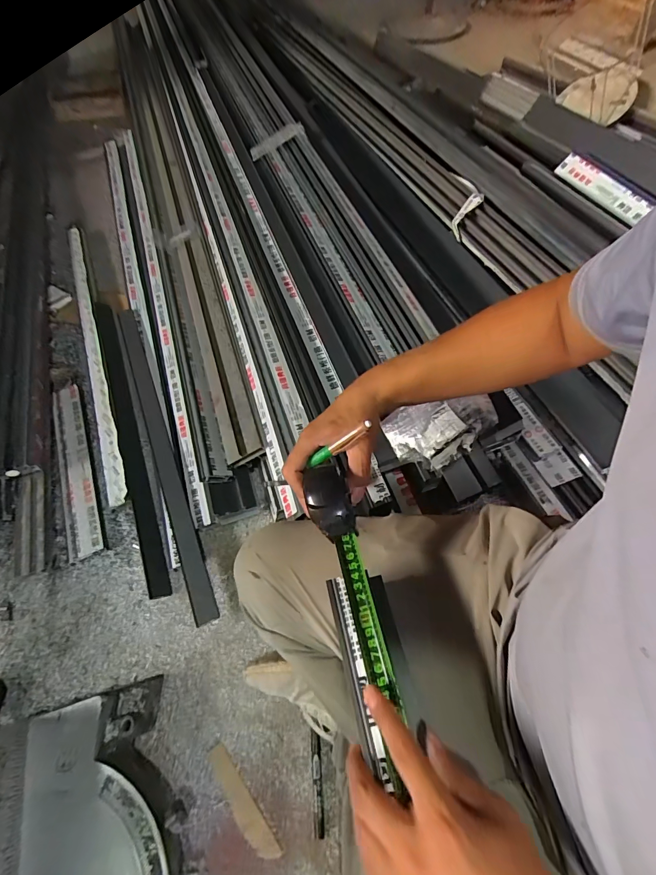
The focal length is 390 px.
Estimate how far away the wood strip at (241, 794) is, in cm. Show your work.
Endpoints: (210, 750), (272, 859)
Actual size ≈ 18.2 cm
Size in pixels = sqrt((272 - 210)^2 + (859 - 750)^2) = 125 px
Depth = focal length * actual size / size in pixels = 390 * 18.2 / 125 = 56.8 cm
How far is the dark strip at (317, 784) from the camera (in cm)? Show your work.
Endpoints: (315, 731), (319, 840)
Actual size ≈ 16.0 cm
Size in pixels = sqrt((319 - 315)^2 + (840 - 731)^2) = 109 px
Depth = focal length * actual size / size in pixels = 390 * 16.0 / 109 = 57.2 cm
